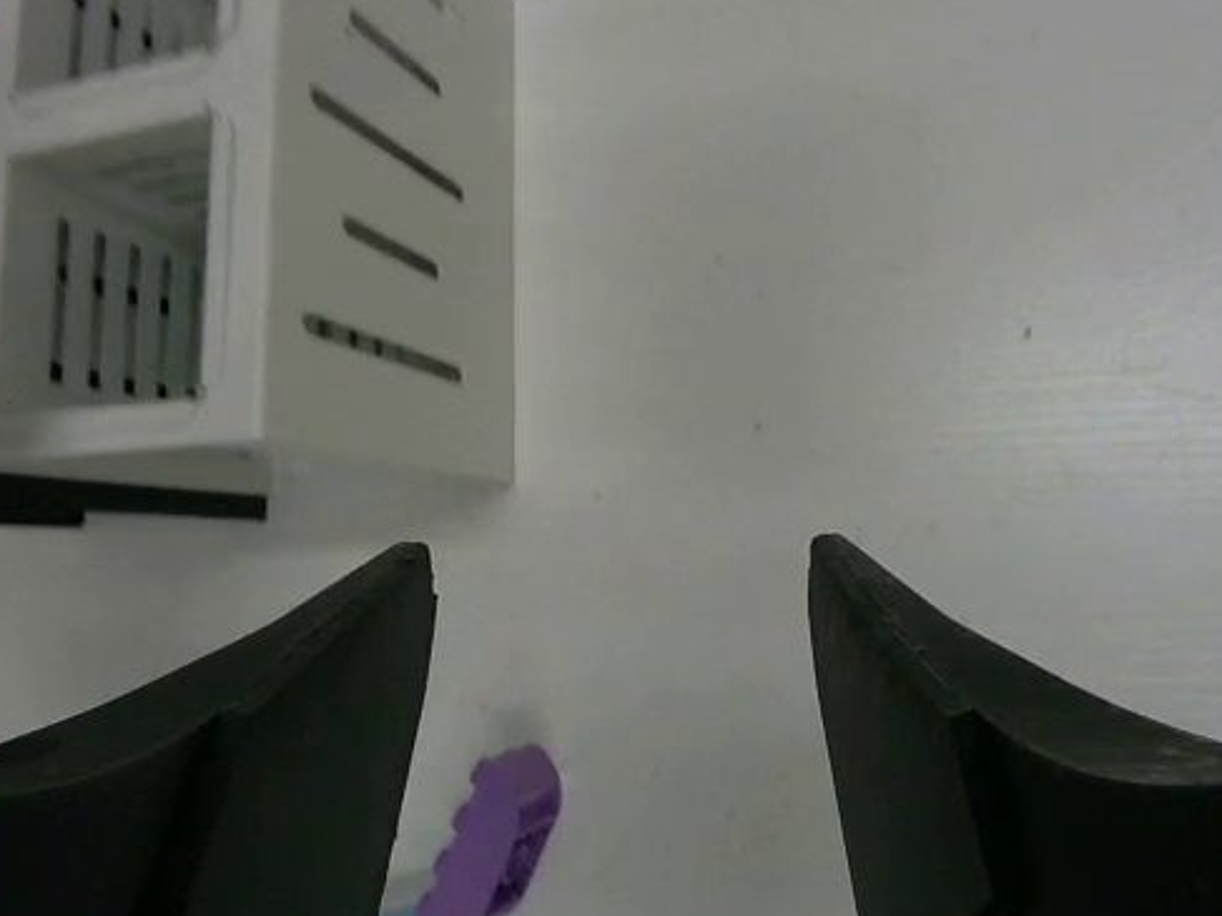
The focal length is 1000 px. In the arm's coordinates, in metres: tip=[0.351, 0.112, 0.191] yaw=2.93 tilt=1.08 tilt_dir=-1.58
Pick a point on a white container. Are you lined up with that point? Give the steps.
White container: at (239, 249)
Where the gripper would land, going straight down: (841, 578)
Gap right in the picture ≈ -0.119 m
Gap up in the picture ≈ 0.080 m
Picture right, in the arm's axes = (cos(yaw), sin(yaw)) = (cos(2.93), sin(2.93)) = (-0.978, 0.210)
Picture up, in the arm's axes = (-sin(yaw), cos(yaw)) = (-0.210, -0.978)
Move = gap right · picture right + gap up · picture up = -0.119 · (-0.978, 0.210) + 0.080 · (-0.210, -0.978) = (0.100, -0.103) m
Goal = tip + move = (0.351, 0.112) + (0.100, -0.103) = (0.451, 0.009) m
Distance to move = √(0.100² + (-0.103)²) = 0.144 m
Lined up (within 0.02 m)? 0.144 ≥ 0.02, so no
